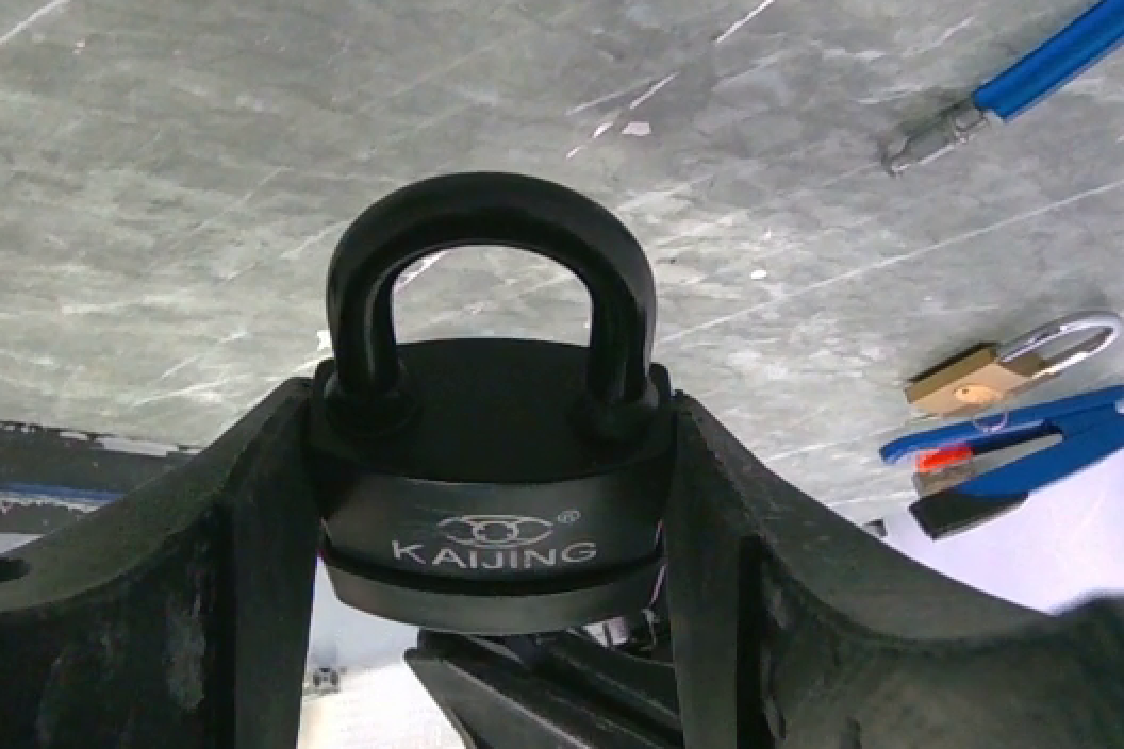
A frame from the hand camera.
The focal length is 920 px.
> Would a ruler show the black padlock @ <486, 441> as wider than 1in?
yep
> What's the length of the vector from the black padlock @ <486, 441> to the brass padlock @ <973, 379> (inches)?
about 15.9in
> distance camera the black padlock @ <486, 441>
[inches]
about 5.1in
